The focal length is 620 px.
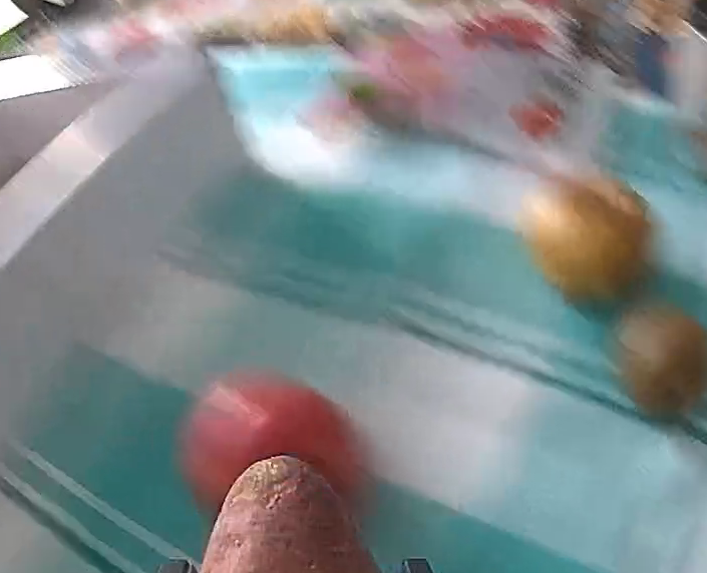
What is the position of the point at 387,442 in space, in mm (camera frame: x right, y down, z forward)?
(15, 66, 259)

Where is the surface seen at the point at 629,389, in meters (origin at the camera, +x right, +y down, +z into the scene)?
(0.117, 0.038, 0.239)

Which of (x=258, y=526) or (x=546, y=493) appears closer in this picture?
(x=258, y=526)

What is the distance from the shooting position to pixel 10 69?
1.078 m

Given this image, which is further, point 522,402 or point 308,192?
point 308,192

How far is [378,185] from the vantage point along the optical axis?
0.391 meters

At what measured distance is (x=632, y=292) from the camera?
296mm

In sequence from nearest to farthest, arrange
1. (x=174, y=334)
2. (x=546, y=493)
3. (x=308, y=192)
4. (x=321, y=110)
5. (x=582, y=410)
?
(x=546, y=493) → (x=582, y=410) → (x=174, y=334) → (x=308, y=192) → (x=321, y=110)

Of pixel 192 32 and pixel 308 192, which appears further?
pixel 192 32

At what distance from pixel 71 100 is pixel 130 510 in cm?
33.4

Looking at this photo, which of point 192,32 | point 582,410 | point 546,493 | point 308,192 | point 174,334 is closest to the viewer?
point 546,493

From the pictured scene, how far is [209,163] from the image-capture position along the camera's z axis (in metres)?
0.409

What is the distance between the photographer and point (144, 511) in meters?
0.252

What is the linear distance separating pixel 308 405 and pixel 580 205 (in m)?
0.161

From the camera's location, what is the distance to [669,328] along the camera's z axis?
0.747 feet

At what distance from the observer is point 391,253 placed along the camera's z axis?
343mm

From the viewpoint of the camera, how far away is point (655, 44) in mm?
681

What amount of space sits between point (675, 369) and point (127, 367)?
0.879ft

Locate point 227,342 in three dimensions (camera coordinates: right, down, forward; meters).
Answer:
(-0.066, 0.028, 0.316)

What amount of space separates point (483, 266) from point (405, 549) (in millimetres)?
160

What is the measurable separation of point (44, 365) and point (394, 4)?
2.458ft

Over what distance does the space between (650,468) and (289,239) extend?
0.235m

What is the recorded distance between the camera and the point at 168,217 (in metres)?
0.386
